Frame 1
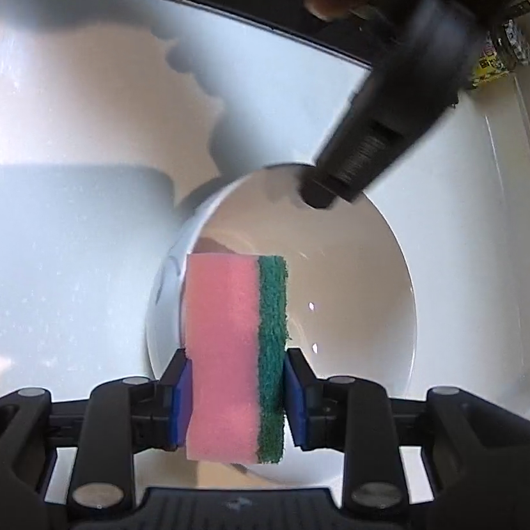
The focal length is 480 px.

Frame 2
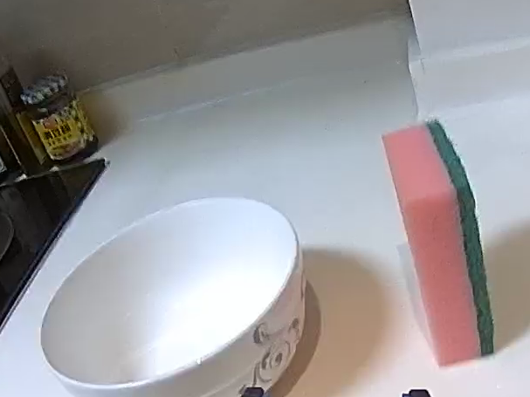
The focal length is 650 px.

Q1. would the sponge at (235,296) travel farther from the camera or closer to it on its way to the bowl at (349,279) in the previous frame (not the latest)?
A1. farther

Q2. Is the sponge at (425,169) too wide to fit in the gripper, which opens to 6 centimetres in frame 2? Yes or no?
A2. no

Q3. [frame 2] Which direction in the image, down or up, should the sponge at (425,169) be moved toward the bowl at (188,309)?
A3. down

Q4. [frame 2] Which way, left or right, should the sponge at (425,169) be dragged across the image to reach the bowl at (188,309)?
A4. left

